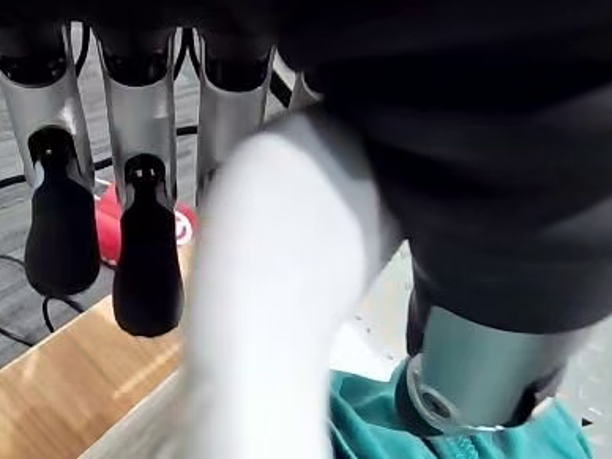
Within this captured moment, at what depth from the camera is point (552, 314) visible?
5.8cm

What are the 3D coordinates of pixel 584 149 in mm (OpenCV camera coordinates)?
(24, -7, 45)

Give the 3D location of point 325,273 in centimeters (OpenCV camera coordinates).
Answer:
(0.2, 0.5, 5.6)

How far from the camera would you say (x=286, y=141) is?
0.060 meters

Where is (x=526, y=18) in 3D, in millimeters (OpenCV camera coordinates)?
(18, -17, 42)

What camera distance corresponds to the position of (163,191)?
0.126m

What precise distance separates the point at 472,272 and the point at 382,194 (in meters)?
0.013

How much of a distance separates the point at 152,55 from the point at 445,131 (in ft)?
0.289

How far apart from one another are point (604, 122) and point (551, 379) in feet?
0.121

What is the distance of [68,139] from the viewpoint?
12.0cm

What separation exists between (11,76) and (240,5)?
0.269 feet

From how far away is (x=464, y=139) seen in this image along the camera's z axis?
4.8 cm

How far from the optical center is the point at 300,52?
0.053 m

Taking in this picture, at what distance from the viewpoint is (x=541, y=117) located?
4.5 cm

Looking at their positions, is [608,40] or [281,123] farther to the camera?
[281,123]

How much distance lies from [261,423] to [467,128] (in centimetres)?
3.5

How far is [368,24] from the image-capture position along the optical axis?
1.80 inches

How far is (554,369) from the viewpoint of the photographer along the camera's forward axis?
2.63 inches
